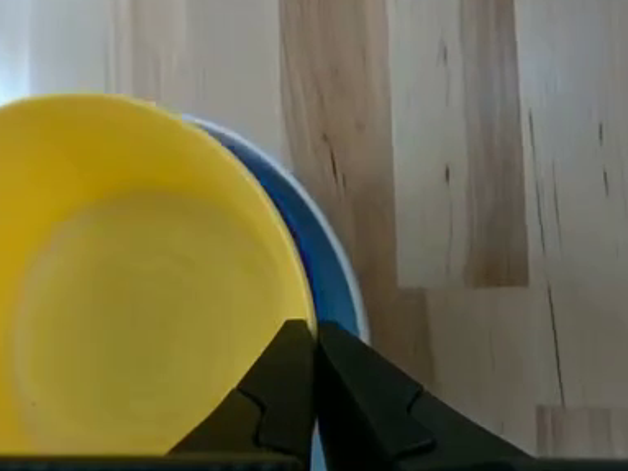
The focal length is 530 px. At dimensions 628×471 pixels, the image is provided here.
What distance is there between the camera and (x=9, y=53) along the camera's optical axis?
0.269 metres

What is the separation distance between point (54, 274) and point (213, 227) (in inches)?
2.05

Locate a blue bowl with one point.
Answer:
(332, 266)

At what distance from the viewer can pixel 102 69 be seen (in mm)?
250

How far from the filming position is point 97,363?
14.7 centimetres

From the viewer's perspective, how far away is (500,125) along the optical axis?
0.197m

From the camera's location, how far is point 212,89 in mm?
232

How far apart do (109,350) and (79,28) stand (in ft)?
0.602

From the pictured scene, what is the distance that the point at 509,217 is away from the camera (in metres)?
0.193

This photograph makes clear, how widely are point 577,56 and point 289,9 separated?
11.1 cm

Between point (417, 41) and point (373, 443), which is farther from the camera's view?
point (417, 41)

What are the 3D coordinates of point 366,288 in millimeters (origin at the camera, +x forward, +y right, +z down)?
(203, 19, 20)

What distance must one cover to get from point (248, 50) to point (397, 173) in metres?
0.085

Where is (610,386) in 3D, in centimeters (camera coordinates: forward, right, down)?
(17.8, 9.6, 4.9)

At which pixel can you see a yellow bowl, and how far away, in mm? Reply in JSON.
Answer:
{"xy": [66, 291], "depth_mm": 150}

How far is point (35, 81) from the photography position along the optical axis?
10.31 inches

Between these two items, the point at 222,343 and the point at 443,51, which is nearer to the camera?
the point at 222,343

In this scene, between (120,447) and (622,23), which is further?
(622,23)

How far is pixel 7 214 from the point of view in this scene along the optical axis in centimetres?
14.2
